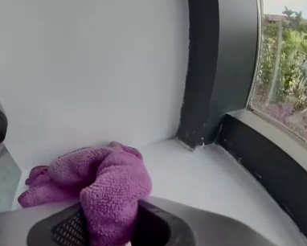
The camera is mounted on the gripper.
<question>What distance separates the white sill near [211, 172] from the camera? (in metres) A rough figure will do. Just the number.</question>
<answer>0.15</answer>
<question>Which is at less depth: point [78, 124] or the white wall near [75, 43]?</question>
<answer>white wall near [75, 43]</answer>
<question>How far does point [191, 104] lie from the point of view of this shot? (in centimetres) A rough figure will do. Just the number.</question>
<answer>17</answer>
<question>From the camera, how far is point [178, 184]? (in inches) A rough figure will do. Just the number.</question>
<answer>5</answer>
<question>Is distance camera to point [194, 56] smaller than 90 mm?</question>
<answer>nope</answer>
